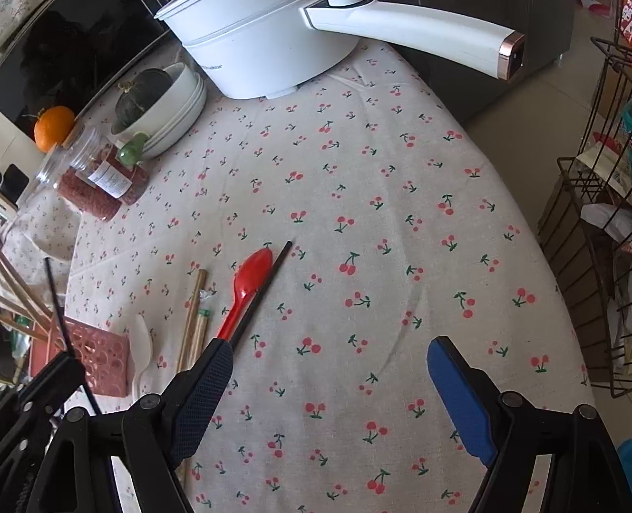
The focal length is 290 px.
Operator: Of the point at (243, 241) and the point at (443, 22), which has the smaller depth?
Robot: point at (443, 22)
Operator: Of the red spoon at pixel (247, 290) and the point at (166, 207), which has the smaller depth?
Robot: red spoon at pixel (247, 290)
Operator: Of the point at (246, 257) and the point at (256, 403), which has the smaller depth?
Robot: point at (256, 403)
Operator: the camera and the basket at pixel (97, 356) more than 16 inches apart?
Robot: no
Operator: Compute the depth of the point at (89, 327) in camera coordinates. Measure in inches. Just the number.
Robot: 8.6
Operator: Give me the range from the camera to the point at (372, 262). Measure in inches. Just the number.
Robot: 8.2
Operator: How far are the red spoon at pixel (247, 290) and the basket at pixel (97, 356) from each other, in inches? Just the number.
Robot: 7.1
